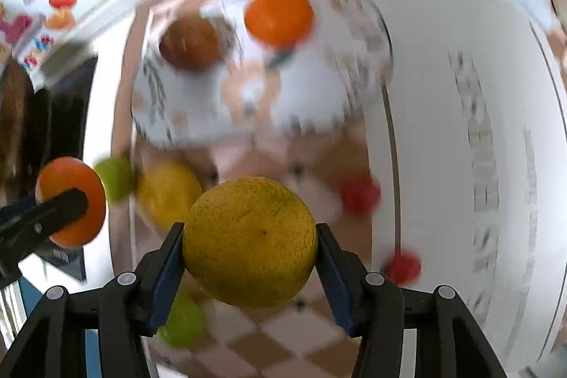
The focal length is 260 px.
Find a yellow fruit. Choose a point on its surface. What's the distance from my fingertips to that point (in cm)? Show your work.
Where the fingertips would meet: at (251, 232), depth: about 12.9 cm
Yellow fruit: at (250, 235), depth: about 8.9 cm
Forward = object depth - fingertip depth = 8.9 - 12.9 = -4.0 cm
Right of the fingertips: about -0.1 cm
Down from the fingertips: about -1.0 cm
Total distance = sqrt(forward^2 + right^2 + down^2) = sqrt((-4.0)^2 + (-0.1)^2 + (-1.0)^2) = 4.1 cm
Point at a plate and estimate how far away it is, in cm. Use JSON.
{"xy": [319, 84], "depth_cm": 21.0}
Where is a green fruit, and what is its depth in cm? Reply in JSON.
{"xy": [115, 170], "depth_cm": 26.4}
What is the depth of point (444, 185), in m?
0.17
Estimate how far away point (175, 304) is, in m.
0.21
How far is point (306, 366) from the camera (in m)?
0.19
